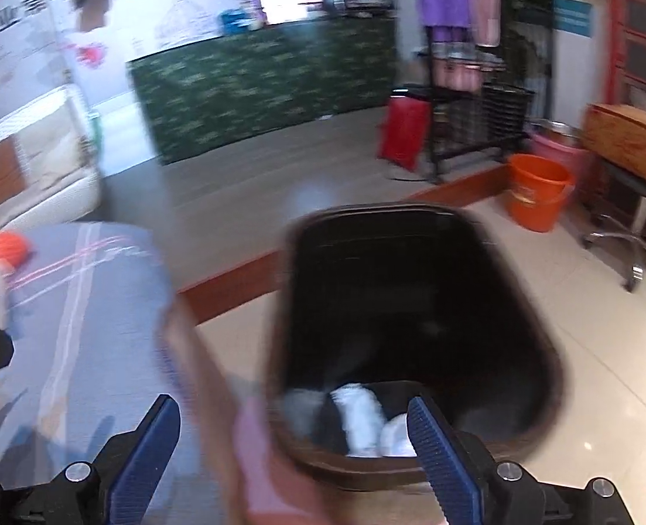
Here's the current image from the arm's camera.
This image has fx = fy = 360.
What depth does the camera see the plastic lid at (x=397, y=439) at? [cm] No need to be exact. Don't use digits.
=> forty centimetres
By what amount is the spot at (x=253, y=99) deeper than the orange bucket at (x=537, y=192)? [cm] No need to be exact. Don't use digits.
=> eighty-eight centimetres
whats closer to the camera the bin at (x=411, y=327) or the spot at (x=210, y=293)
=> the bin at (x=411, y=327)
